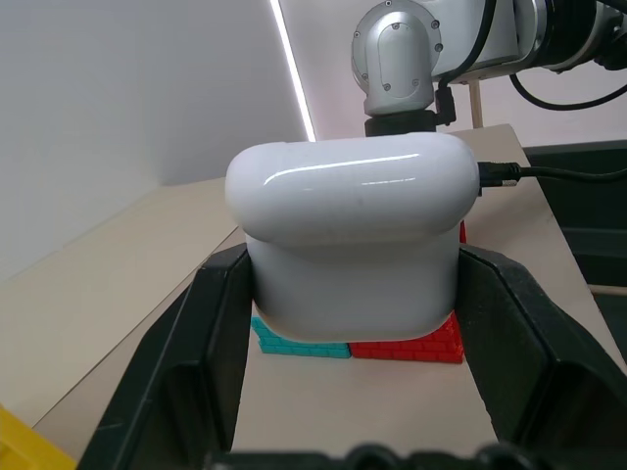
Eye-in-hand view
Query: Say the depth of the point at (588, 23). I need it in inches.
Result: 10.0in.
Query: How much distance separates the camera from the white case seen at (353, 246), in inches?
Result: Maybe 3.3in.
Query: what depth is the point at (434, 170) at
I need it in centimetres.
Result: Around 7.2cm.
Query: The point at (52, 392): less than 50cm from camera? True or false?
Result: true
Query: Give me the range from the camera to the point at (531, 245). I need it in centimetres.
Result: 32.0cm from the camera.
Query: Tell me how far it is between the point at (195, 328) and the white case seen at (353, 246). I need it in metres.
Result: About 0.037m.
